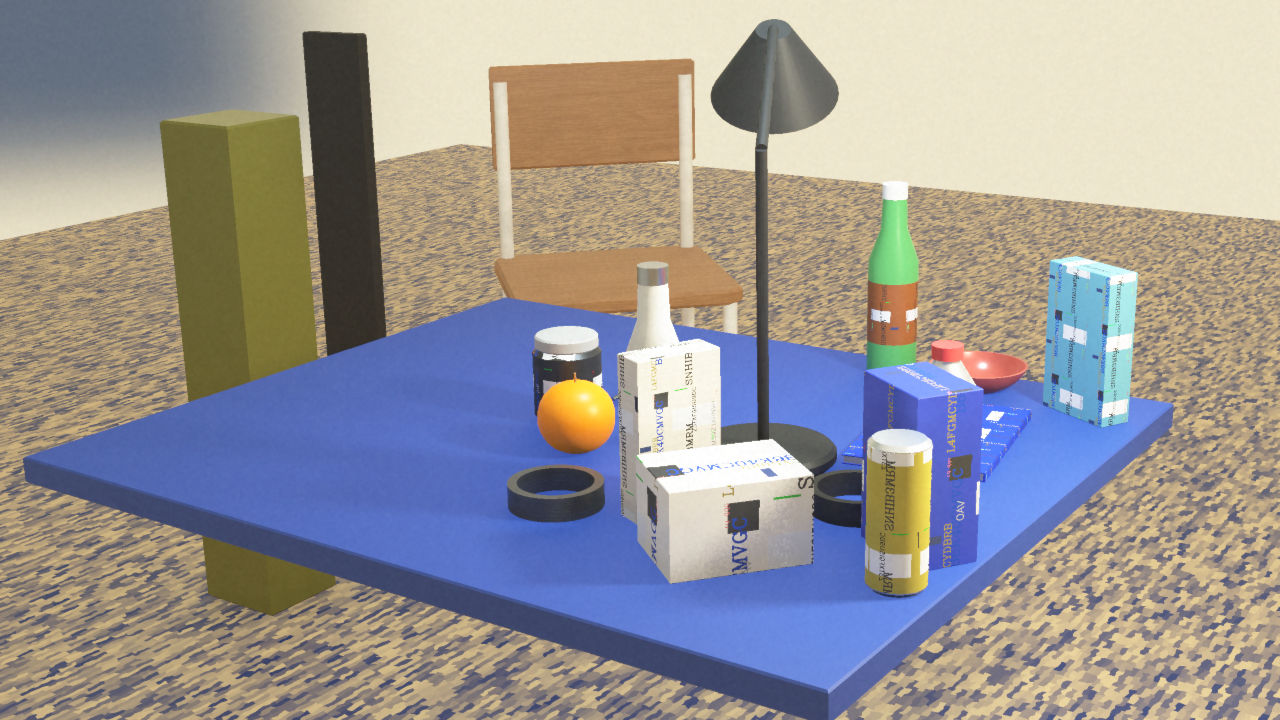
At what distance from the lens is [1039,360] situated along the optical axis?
13.719 ft

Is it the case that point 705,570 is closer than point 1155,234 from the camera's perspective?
Yes

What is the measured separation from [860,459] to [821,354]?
0.41m

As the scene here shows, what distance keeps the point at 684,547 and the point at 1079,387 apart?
61.1 cm

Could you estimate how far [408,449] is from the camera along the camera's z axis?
1.75 meters

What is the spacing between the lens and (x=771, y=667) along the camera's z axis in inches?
49.09

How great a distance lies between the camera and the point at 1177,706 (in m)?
2.43

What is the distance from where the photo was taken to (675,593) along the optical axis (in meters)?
1.38

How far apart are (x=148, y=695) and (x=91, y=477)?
3.133 feet

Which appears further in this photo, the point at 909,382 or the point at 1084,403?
the point at 1084,403

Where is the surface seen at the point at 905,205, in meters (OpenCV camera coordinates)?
(0.314, -0.183, 1.926)

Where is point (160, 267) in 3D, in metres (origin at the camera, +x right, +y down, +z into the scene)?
(-1.600, -0.309, 5.432)

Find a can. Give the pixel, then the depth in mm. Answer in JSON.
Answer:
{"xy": [898, 512], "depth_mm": 1337}

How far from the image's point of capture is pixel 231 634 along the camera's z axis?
2.73 meters

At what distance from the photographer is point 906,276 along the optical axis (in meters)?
1.93

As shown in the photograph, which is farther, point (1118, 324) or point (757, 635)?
point (1118, 324)

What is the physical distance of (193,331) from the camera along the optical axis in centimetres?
273.0

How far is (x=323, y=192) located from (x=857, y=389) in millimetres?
2566
